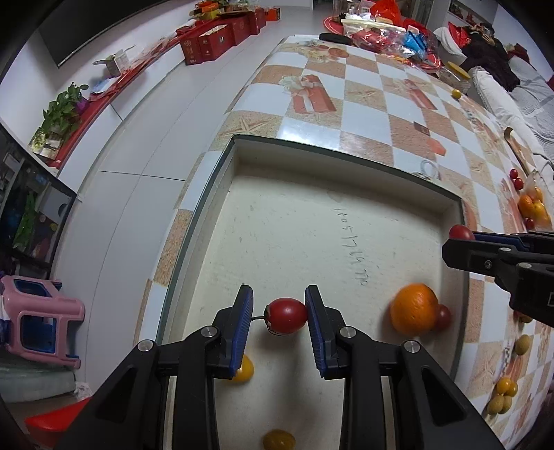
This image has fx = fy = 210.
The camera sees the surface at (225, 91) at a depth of 43.4 inches.
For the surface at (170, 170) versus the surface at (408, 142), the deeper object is the surface at (170, 170).
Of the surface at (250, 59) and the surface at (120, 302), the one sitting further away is the surface at (250, 59).
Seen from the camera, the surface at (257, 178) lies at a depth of 7.0 inches.
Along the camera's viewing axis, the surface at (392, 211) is 6.6 inches out.
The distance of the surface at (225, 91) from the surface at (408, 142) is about 51.3 inches.
